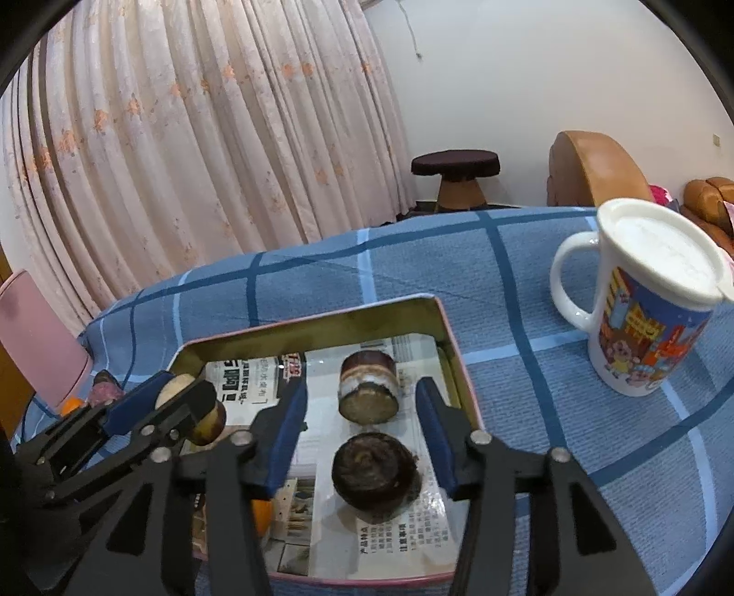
the point at [185, 486] distance to camera (centimeters) ... 6.0
lens-to-point at [318, 379] distance (centimeters) ... 19.3
distance from camera to the point at [366, 123] (centimeters) ... 162.8
